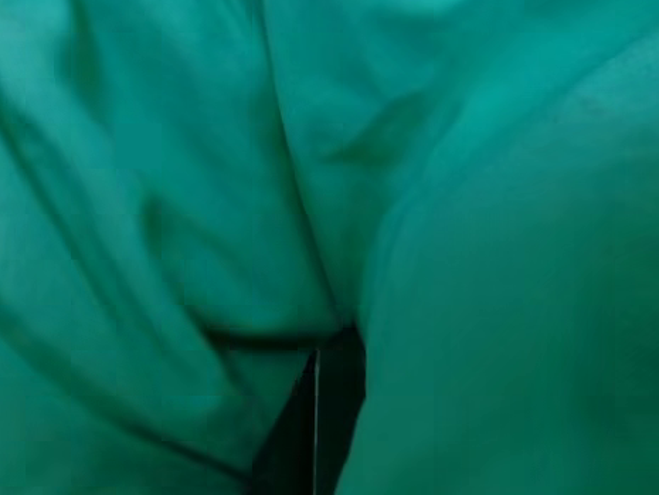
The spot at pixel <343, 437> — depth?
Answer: 6.9 cm
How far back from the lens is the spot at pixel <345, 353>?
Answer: 7.6 cm
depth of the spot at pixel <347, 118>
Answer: 7.9 cm
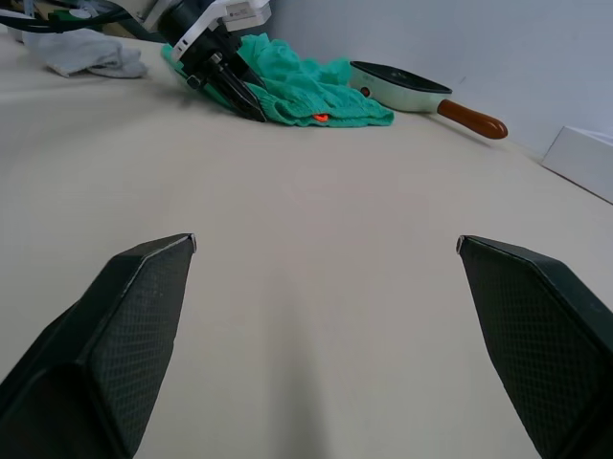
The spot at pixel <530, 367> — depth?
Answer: 7.0 cm
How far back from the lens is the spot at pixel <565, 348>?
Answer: 6.1 cm
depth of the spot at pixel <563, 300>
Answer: 6.3 cm
